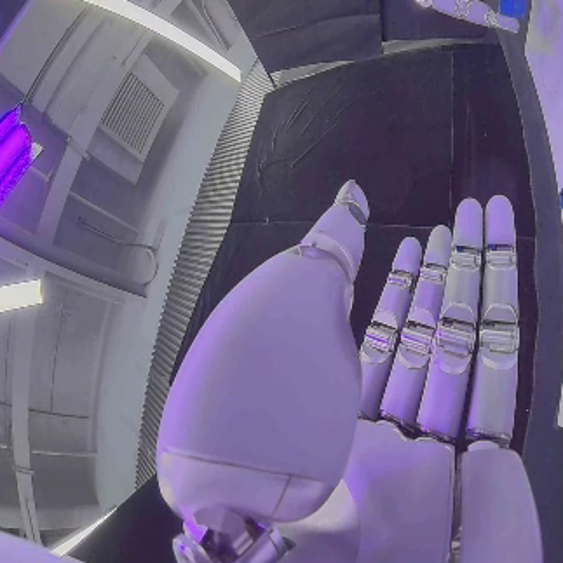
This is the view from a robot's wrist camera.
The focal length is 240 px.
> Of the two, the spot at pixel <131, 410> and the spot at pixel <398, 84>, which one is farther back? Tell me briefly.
That would be the spot at pixel <131, 410>.
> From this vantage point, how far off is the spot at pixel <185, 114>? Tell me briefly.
That's 1.9 metres.
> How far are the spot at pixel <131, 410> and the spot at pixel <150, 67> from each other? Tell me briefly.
2.2 metres
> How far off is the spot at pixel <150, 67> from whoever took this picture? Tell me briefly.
1.6 metres from the camera.
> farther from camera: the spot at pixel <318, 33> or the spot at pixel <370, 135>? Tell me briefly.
The spot at pixel <318, 33> is further away.
